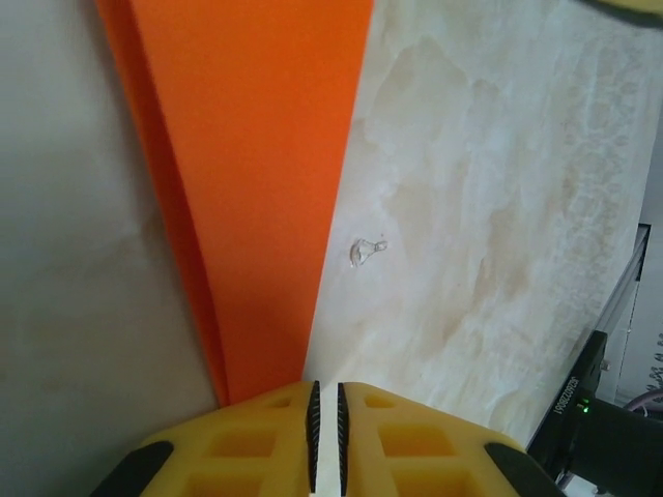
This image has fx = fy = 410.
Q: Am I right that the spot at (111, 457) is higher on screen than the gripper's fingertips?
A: No.
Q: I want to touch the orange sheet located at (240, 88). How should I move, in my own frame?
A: Move 1 cm to the left, 7 cm up and 0 cm forward.
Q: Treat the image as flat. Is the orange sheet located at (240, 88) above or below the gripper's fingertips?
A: The orange sheet located at (240, 88) appears above the gripper's fingertips in the image.
